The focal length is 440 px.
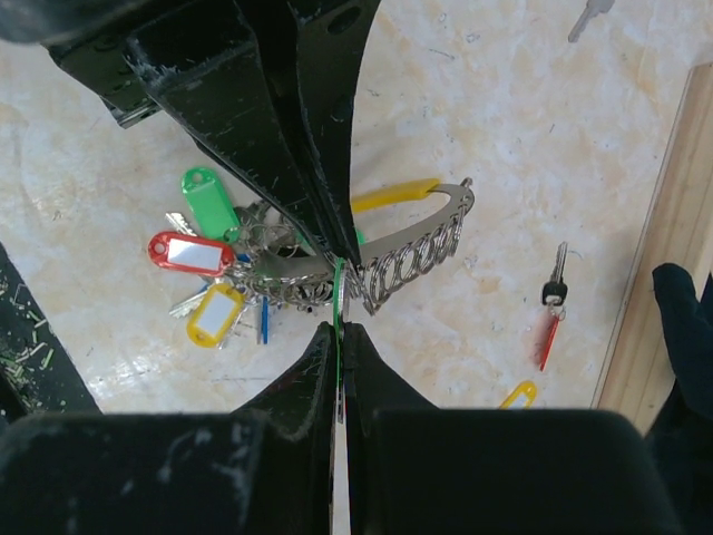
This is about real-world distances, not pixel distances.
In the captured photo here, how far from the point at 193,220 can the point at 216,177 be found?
29 millimetres

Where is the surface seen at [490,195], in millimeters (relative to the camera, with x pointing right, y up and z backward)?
(99, 56, -321)

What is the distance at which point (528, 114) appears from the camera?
317 mm

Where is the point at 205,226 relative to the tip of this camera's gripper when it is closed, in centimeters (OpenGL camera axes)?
(-8.6, 4.7, -11.1)

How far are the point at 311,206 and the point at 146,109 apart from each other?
0.066 metres

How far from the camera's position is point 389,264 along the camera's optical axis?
0.184m

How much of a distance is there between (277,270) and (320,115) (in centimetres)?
9.9

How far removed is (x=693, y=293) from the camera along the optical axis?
0.306m

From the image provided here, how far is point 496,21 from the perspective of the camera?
29.5cm

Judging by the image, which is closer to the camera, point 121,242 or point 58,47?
point 58,47

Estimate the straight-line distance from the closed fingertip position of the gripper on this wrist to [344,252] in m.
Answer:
0.033

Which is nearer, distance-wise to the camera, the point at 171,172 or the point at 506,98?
the point at 171,172

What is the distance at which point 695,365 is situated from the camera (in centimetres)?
29.0

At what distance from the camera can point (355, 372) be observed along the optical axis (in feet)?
0.319

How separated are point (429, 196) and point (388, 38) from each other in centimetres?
10.5

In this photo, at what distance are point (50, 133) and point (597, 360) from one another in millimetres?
439

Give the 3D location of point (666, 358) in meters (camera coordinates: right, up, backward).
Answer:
(0.244, -0.069, -0.340)

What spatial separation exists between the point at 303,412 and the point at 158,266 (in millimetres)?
216

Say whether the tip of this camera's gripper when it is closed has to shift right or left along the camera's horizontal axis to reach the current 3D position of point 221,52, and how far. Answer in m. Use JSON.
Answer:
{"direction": "left", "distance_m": 0.021}

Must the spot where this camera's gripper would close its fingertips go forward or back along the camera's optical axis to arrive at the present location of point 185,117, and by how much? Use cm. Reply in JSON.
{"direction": "back", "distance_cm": 6.2}

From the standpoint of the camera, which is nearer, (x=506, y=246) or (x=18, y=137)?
(x=18, y=137)

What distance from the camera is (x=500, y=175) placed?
1.050 feet

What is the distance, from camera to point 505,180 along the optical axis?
0.322m

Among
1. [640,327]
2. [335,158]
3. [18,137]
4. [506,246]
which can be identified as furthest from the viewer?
[640,327]

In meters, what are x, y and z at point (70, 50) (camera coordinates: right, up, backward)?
(-0.048, 0.037, -0.072)

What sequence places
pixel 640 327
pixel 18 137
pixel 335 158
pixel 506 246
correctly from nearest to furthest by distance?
pixel 335 158
pixel 18 137
pixel 506 246
pixel 640 327

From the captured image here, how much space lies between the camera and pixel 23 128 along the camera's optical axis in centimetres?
22.6
